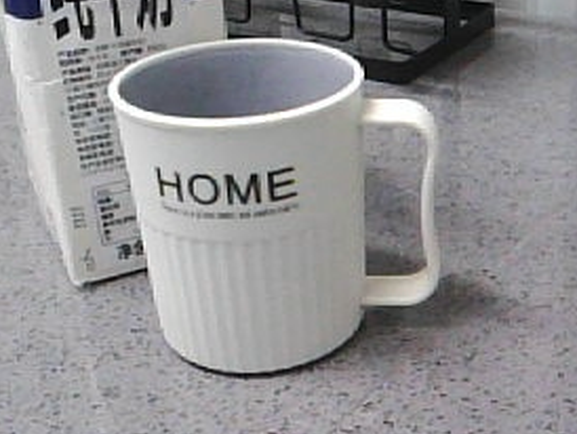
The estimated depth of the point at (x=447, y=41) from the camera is 636 millimeters.
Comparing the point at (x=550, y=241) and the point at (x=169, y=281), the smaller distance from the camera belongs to the point at (x=169, y=281).
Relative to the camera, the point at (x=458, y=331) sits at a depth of 378 millimeters.
